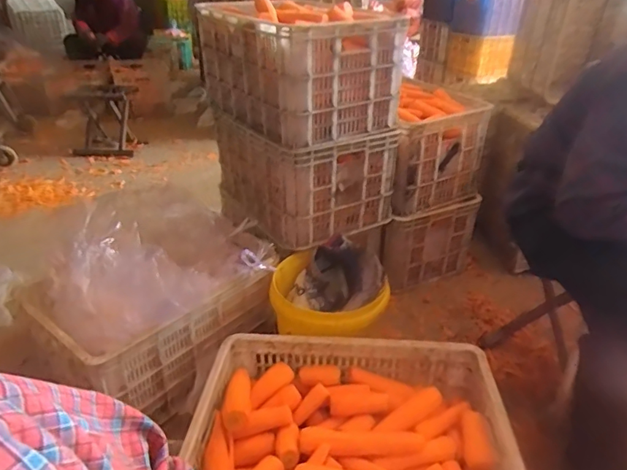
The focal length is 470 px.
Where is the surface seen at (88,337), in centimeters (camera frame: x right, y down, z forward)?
(-42.5, 19.4, 91.6)

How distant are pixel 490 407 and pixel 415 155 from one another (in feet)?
2.11

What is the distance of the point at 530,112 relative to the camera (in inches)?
55.07

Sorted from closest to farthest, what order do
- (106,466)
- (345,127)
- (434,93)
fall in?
(106,466) < (345,127) < (434,93)

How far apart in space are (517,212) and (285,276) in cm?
55.1

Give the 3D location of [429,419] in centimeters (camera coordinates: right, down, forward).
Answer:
(20.5, 32.5, 82.6)

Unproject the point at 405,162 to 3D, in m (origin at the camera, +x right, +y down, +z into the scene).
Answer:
(0.239, -0.187, 1.206)

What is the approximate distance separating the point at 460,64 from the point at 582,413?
7.396ft

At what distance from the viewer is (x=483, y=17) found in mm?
2446

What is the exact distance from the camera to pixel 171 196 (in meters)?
1.14

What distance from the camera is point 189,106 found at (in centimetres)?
273.1

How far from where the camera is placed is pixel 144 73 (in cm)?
230.5

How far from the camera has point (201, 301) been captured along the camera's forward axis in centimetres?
99.0

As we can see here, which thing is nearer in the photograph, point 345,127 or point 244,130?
point 345,127

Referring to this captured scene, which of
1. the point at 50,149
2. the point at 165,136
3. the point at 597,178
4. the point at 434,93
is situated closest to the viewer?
the point at 597,178

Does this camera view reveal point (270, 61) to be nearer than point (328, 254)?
Yes

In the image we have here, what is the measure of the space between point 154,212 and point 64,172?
120.4 centimetres

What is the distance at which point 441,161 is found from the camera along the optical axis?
1254 millimetres

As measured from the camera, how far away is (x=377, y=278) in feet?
3.46

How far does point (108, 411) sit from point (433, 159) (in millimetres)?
1059

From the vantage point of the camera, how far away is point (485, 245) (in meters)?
1.58

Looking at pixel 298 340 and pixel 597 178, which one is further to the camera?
pixel 298 340

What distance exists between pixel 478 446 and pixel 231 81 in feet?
3.12
